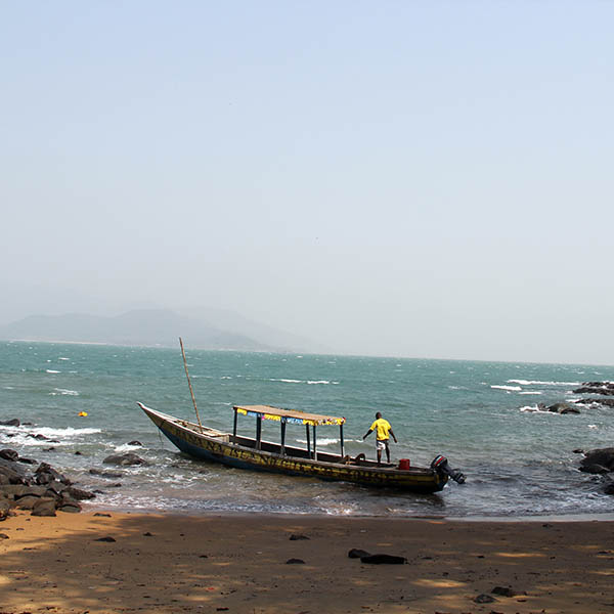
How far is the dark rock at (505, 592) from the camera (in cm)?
912.5
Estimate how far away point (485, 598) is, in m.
8.734
